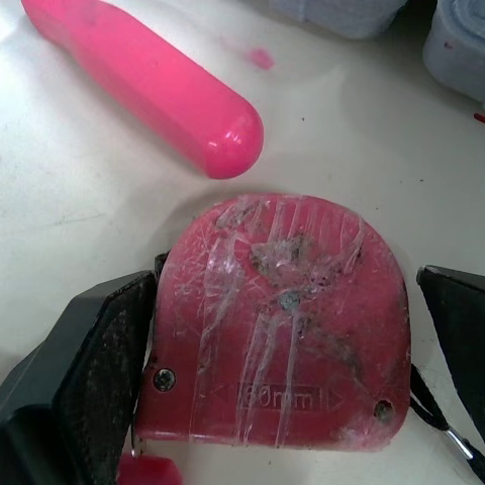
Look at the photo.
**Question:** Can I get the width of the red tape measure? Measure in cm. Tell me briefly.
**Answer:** Roughly 5.4 cm.

